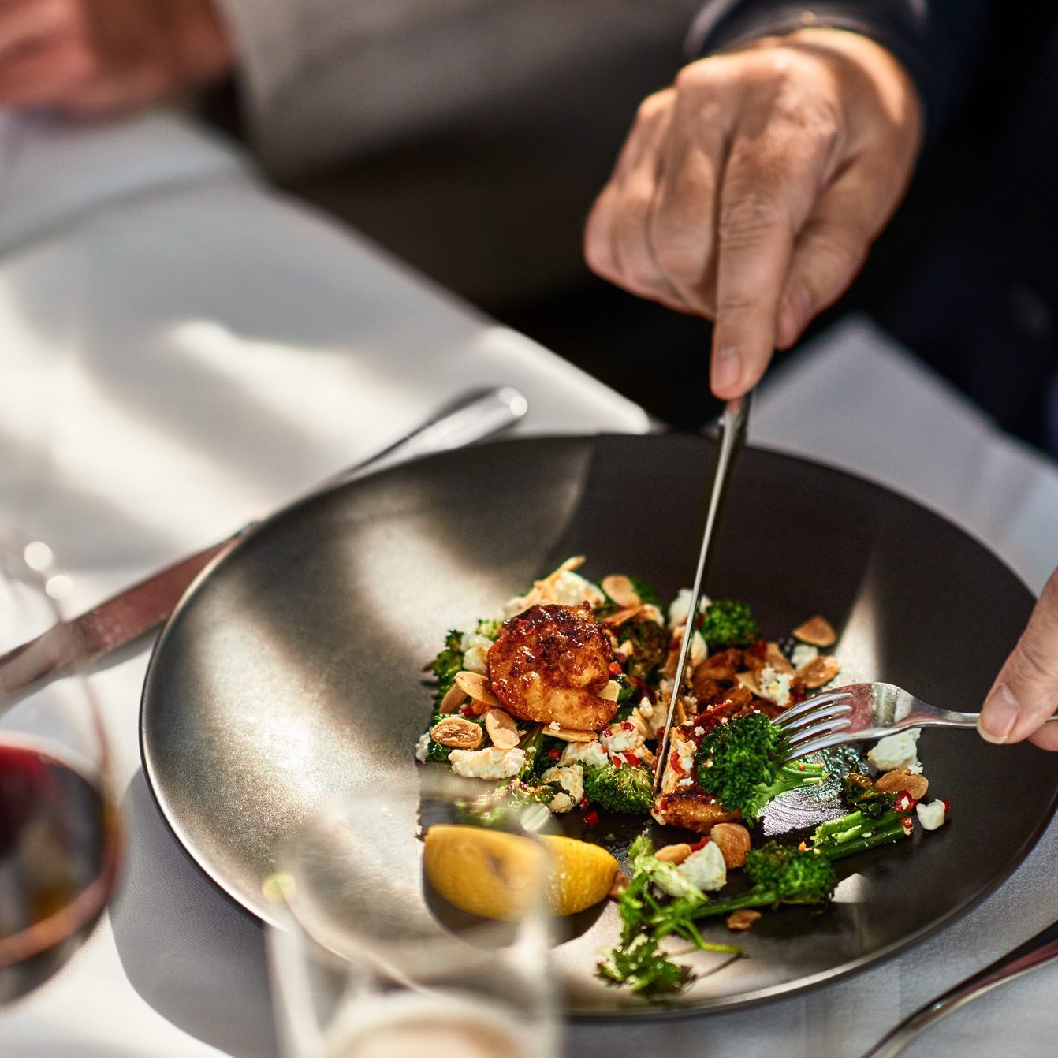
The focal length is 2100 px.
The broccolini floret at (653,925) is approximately 4 centimeters in width.
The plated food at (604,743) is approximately 16 centimeters in width.
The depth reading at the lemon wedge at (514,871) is 52 centimeters.
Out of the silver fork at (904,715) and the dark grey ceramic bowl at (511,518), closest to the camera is the silver fork.
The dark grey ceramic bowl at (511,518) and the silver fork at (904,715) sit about 18 centimeters from each other.
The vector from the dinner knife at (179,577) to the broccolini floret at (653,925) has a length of 23 centimeters.
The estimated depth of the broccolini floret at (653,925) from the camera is 59 centimeters.
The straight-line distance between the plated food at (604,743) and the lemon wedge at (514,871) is 13 centimeters.
